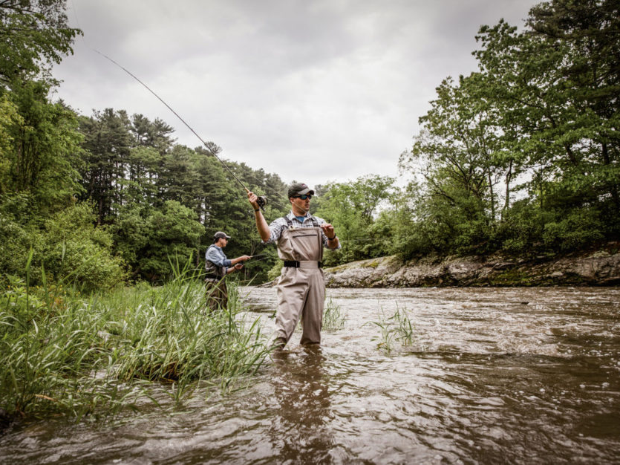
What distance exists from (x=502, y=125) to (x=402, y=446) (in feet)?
68.7

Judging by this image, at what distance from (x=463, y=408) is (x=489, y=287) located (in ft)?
48.7

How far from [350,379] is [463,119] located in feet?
68.7

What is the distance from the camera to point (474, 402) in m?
2.11

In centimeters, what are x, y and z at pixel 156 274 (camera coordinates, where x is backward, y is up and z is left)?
(-3141, -438, 1605)

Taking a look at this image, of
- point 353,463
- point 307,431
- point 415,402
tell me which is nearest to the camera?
point 353,463

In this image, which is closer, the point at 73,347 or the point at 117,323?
the point at 73,347

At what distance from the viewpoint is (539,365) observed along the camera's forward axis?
2.92 metres

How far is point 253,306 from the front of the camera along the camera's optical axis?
9885mm

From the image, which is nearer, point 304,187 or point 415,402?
point 415,402

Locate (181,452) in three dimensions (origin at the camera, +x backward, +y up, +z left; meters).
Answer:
(-1.52, -1.10, 0.65)

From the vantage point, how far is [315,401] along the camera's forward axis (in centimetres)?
223

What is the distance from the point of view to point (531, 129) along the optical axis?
56.5 ft

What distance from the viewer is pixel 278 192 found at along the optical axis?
6139 cm

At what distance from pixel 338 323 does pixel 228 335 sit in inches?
129

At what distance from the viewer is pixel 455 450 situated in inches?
60.6

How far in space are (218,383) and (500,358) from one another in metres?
2.79

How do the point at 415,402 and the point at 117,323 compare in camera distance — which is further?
the point at 117,323

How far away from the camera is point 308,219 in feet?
13.6

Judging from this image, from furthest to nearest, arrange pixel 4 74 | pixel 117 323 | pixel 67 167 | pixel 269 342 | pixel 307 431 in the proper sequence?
1. pixel 67 167
2. pixel 4 74
3. pixel 269 342
4. pixel 117 323
5. pixel 307 431

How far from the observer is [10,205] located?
11.8 metres

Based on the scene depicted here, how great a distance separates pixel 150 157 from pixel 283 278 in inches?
1583

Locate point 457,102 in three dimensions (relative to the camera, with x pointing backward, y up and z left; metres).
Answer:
(-21.40, 8.81, -9.95)
